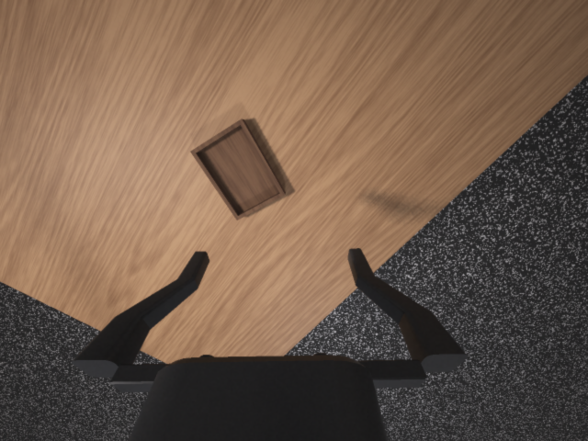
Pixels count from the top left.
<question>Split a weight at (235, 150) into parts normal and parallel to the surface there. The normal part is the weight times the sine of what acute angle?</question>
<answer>Approx. 90 deg.</answer>
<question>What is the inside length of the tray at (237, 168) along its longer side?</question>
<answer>Approx. 77 mm.</answer>
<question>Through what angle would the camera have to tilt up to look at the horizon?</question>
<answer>Approx. 70 deg.</answer>
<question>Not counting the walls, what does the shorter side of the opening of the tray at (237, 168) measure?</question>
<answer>Approx. 54 mm.</answer>
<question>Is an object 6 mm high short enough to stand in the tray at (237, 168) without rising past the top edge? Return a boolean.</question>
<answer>True</answer>
